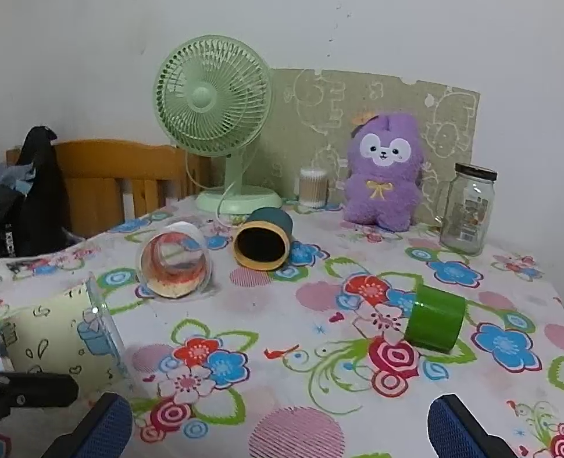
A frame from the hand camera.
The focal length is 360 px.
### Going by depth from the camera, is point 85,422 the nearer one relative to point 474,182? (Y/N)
Y.

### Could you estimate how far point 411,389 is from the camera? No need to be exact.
24 cm.

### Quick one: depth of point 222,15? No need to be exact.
72 cm.

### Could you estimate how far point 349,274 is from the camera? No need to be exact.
43 cm.

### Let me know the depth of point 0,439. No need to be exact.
15 cm.

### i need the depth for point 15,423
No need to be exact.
17 cm.

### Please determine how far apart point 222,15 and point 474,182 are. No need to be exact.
64 cm.

